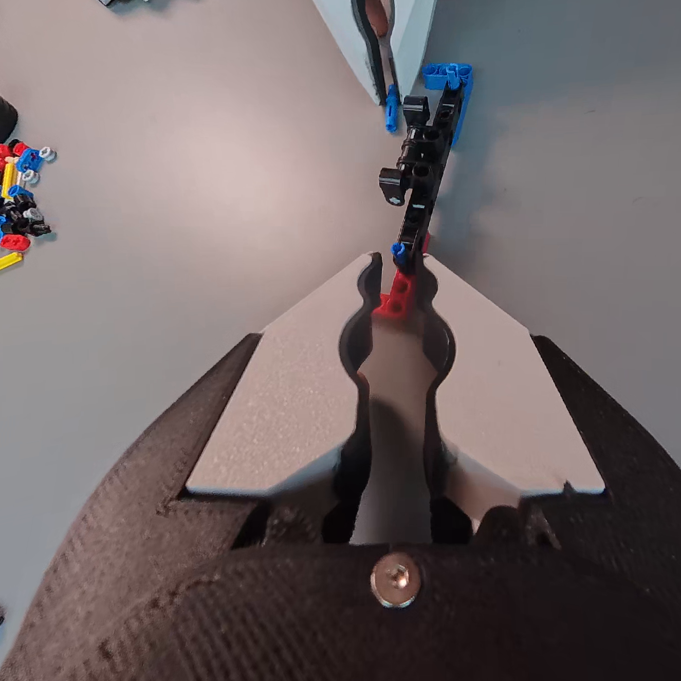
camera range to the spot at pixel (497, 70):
16.9 centimetres
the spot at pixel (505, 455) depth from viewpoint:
6.8 centimetres
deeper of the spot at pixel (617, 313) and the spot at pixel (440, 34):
the spot at pixel (440, 34)
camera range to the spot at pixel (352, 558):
5.6 centimetres
